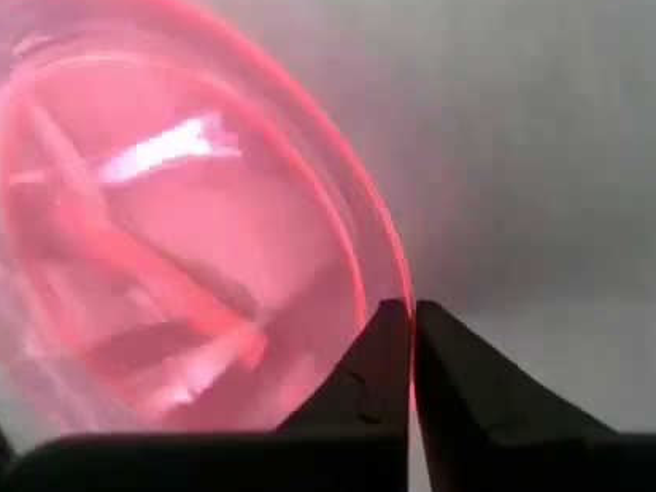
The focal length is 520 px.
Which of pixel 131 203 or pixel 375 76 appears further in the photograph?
pixel 131 203

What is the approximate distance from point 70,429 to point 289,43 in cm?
16.9

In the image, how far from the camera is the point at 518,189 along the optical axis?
90mm

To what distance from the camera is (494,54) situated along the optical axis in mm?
82

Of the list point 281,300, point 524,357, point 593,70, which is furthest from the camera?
point 281,300

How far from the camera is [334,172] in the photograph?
0.106 m

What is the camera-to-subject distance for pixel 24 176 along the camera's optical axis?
15.1 cm

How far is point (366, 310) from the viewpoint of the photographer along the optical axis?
11.7 centimetres

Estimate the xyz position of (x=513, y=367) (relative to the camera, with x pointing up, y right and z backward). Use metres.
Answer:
(-0.017, 0.026, -0.071)

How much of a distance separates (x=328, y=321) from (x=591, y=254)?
0.060 m

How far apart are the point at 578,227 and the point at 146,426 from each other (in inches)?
5.67

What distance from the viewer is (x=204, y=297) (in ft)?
0.449

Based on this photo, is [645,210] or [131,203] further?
[131,203]

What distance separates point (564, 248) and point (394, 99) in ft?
0.135

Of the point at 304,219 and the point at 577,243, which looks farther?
the point at 304,219

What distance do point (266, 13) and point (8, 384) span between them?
18.7 centimetres

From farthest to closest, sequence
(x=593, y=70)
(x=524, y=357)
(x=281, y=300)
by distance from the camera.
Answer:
(x=281, y=300)
(x=524, y=357)
(x=593, y=70)

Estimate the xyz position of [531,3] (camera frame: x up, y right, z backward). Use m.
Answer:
(0.037, 0.031, -0.077)

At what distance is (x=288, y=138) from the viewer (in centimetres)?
10.7

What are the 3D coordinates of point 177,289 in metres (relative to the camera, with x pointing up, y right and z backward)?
(-0.012, -0.040, -0.140)

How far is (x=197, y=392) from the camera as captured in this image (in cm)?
15.3

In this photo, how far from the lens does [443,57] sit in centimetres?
8.6

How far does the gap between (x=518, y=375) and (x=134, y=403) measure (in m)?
0.137
